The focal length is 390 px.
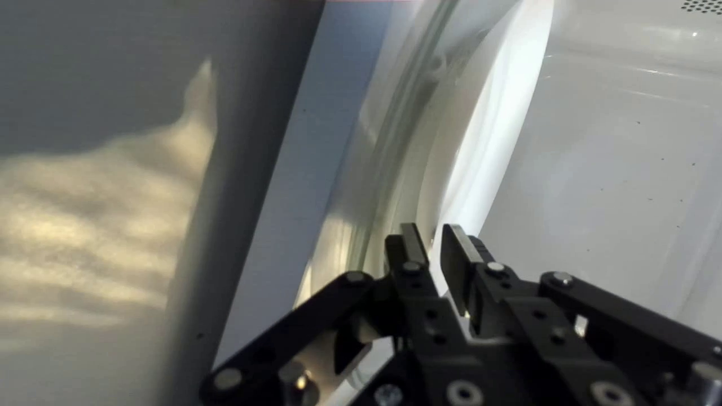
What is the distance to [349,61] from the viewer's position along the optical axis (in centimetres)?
13.5

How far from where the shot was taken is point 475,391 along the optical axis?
0.07 m

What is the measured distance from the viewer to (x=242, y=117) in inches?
5.61

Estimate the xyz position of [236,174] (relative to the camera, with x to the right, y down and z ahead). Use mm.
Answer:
(-46, -11, 150)

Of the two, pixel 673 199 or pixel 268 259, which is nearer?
pixel 268 259

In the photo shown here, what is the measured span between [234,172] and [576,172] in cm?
31.1

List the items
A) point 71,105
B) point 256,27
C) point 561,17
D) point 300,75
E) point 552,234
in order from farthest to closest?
point 552,234 → point 561,17 → point 300,75 → point 256,27 → point 71,105

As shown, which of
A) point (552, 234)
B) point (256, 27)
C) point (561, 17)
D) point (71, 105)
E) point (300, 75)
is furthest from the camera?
point (552, 234)

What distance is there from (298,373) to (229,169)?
86 millimetres

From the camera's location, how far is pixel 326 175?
0.449ft

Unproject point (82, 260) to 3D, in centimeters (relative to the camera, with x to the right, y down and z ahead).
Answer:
(-7.7, 1.6, 10.9)

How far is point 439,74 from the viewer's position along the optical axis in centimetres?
16.7

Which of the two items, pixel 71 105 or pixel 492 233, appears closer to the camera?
pixel 71 105

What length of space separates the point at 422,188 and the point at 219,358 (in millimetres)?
111

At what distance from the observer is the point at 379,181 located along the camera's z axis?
6.15 inches

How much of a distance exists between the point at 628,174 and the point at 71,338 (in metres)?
0.38

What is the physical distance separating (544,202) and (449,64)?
23.3 cm

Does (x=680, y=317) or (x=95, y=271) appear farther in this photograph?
(x=680, y=317)

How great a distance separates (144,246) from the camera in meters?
0.12

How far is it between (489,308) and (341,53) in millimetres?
97

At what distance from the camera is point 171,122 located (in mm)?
119

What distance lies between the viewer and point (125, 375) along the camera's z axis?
137mm

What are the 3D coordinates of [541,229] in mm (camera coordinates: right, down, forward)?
(171, 25, 355)
